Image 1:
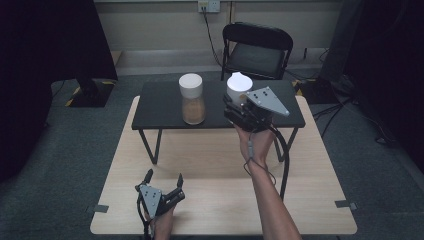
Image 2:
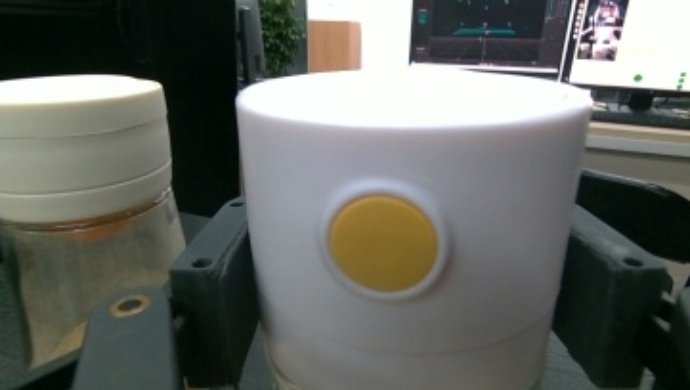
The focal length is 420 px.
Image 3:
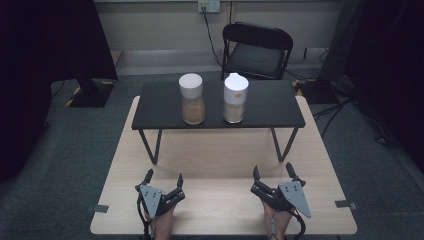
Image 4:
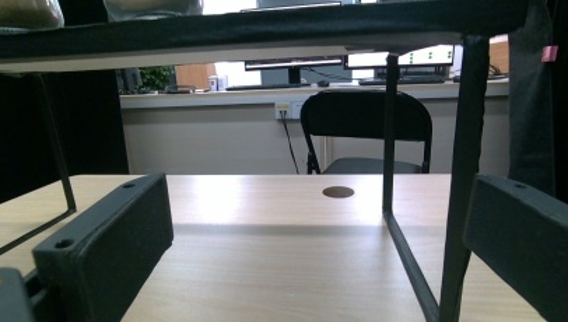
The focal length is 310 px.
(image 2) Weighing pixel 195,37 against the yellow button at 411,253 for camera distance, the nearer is the yellow button at 411,253.
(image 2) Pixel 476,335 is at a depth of 65 mm.
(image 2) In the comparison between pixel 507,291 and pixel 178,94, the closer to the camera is pixel 507,291.
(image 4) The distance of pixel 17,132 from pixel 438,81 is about 1873 mm.
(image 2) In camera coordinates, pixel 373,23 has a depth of 3780 mm.
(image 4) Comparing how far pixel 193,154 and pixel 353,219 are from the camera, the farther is pixel 193,154.
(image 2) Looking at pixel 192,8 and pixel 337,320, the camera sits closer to pixel 337,320.
